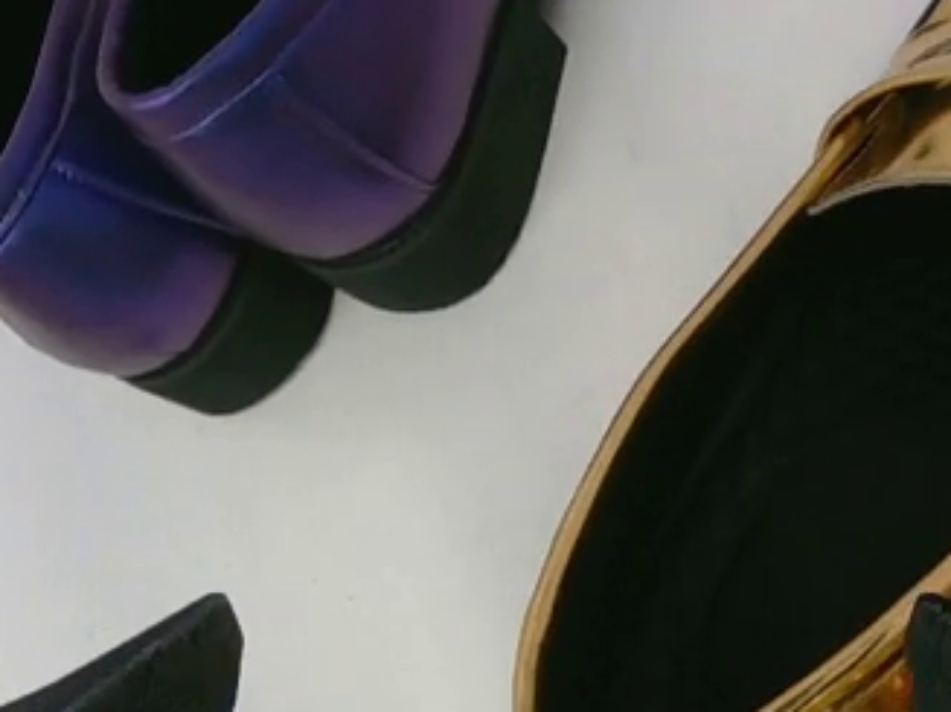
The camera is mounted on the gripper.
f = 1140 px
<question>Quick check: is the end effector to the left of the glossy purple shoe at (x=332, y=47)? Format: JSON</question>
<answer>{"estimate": false}</answer>
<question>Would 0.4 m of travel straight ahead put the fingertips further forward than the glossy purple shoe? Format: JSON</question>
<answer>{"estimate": true}</answer>
